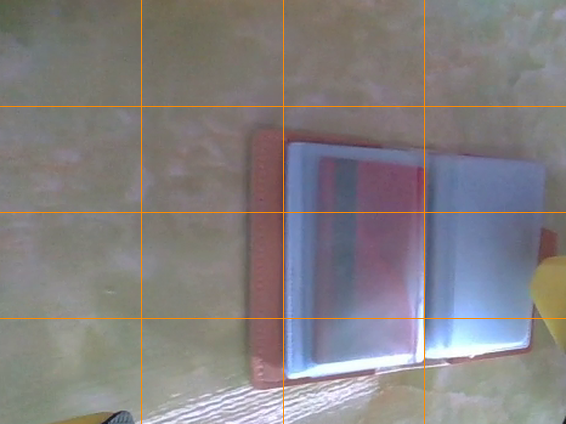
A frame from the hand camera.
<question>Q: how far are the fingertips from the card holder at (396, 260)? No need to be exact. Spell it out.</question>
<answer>One hundred twenty-two millimetres.</answer>
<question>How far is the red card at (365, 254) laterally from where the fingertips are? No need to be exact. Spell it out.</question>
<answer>Right seven millimetres.</answer>
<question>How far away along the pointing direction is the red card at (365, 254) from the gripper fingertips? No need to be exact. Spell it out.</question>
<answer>One hundred eleven millimetres.</answer>
